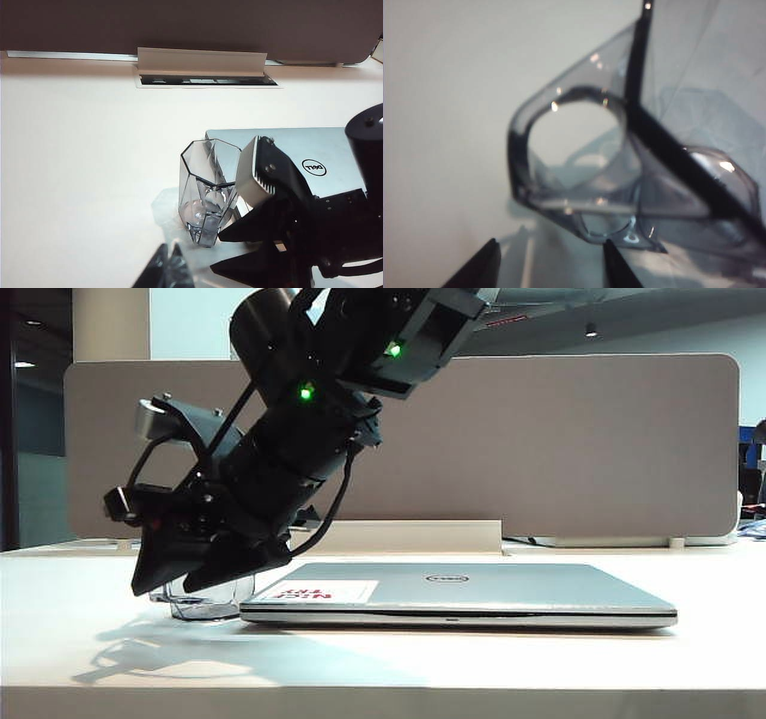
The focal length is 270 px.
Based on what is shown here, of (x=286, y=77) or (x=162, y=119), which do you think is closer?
(x=162, y=119)

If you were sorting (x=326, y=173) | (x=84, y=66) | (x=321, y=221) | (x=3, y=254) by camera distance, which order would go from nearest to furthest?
(x=321, y=221)
(x=3, y=254)
(x=326, y=173)
(x=84, y=66)

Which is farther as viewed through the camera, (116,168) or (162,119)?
(162,119)

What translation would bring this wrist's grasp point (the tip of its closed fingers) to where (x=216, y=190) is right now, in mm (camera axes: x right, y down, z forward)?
(29, 9, 182)

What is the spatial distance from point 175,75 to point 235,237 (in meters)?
0.510

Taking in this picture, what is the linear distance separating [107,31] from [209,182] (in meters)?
0.545

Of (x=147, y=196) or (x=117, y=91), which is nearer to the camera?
(x=147, y=196)

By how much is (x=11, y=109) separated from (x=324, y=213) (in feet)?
1.757

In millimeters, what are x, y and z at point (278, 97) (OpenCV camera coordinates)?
(209, -120, 690)

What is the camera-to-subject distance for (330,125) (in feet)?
2.008

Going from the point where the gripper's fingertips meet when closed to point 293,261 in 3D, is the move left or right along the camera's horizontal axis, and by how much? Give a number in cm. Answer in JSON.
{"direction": "right", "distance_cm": 8.8}

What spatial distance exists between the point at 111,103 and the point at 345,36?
73.6cm

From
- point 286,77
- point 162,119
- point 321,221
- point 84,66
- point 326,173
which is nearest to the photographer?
point 321,221

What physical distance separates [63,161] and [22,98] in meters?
0.214

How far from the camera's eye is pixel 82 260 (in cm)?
30.2

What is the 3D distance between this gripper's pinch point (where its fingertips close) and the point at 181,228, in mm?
264

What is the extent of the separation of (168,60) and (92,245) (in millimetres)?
525

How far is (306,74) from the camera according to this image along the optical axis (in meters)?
0.843

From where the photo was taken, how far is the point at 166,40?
0.710 m

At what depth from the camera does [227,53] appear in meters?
0.749

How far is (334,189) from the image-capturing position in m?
0.417

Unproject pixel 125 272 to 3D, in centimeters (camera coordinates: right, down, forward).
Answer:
(-7.7, 13.9, 29.7)

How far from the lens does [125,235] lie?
33.2 cm

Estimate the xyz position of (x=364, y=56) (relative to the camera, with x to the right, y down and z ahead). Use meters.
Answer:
(0.565, -0.296, 0.920)

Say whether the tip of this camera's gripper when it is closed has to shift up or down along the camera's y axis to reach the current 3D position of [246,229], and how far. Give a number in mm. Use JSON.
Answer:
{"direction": "down", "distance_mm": 53}

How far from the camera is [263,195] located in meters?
0.209

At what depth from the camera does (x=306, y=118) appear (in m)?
0.625
